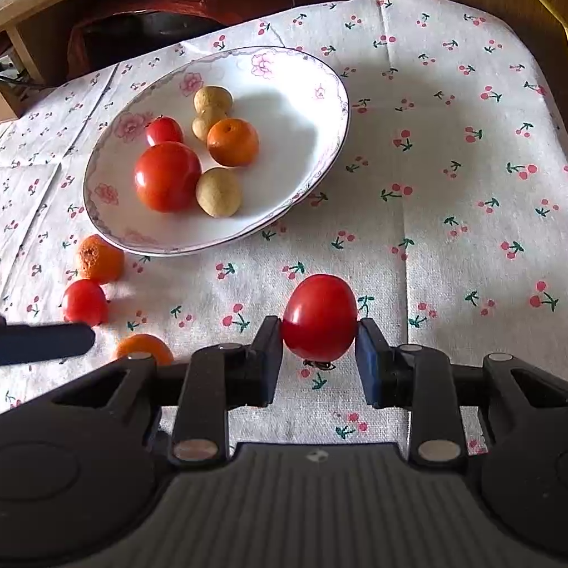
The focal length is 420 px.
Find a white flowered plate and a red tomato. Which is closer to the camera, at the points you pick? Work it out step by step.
White flowered plate: pixel (297, 128), depth ≈ 27.1 cm
Red tomato: pixel (321, 317), depth ≈ 13.9 cm
Compare the depths: 13.9 < 27.1
Closer to the camera: red tomato
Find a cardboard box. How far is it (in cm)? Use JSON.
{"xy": [563, 29], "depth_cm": 30.5}
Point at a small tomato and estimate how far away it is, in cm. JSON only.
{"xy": [84, 300], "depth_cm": 21.3}
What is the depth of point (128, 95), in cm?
36.2
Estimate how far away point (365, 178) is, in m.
0.247
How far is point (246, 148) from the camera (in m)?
0.251
